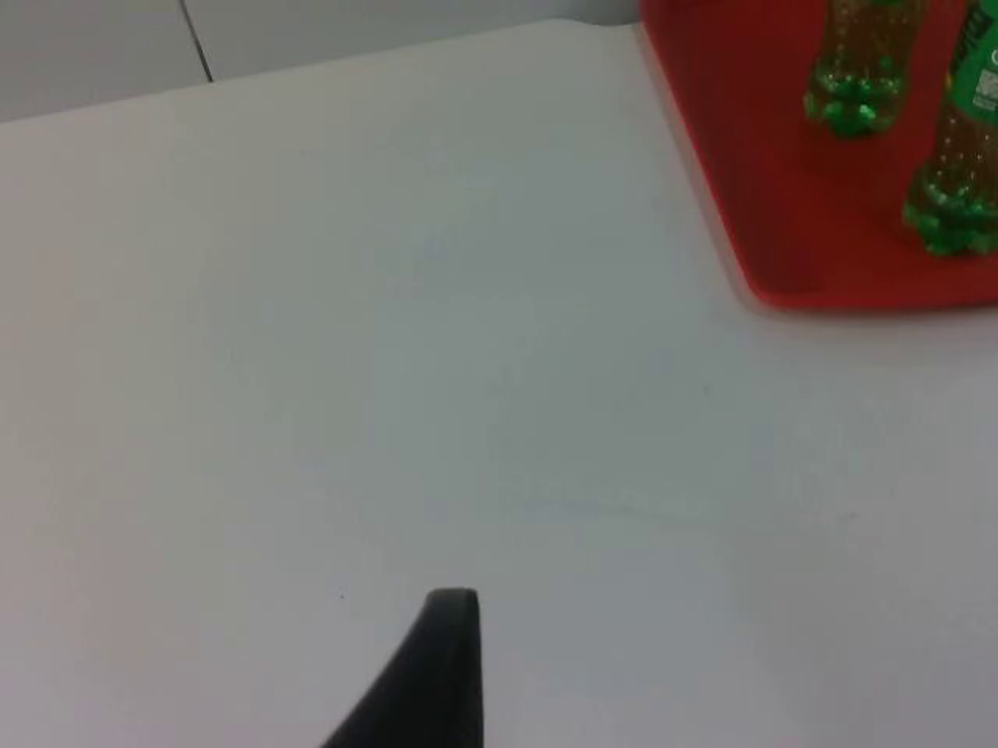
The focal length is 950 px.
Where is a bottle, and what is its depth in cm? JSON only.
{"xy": [858, 84], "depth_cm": 59.0}
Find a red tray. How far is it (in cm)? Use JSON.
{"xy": [808, 201], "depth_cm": 57.9}
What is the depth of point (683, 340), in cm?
51.8
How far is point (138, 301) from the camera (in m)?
0.566
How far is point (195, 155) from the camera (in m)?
0.654
